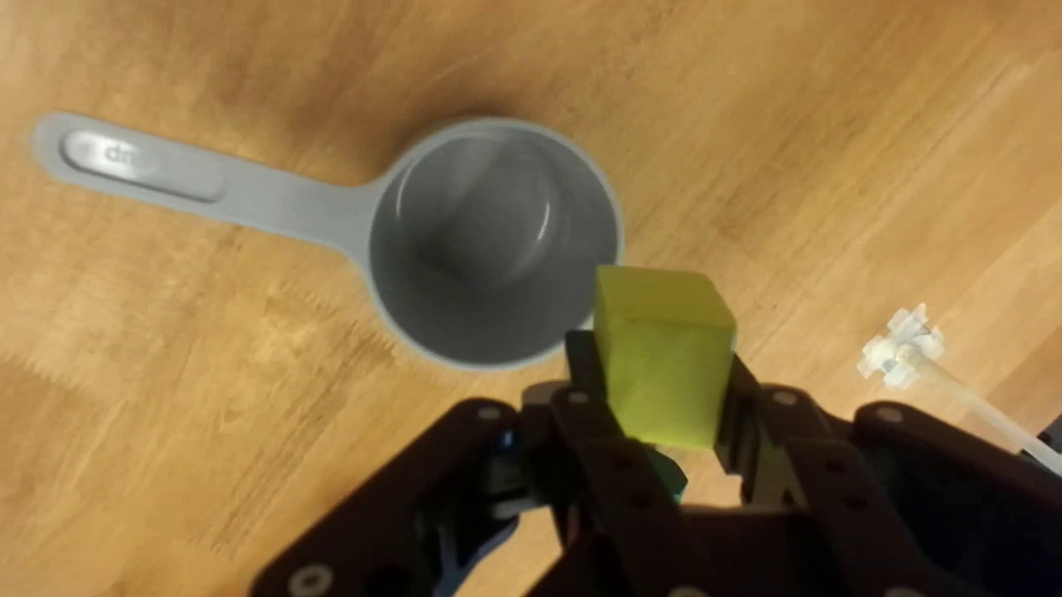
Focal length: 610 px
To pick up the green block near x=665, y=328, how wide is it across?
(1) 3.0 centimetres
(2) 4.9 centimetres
1
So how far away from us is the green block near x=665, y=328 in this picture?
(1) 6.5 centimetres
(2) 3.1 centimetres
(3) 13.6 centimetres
3
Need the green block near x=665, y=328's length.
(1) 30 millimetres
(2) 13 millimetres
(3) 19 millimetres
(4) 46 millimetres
4
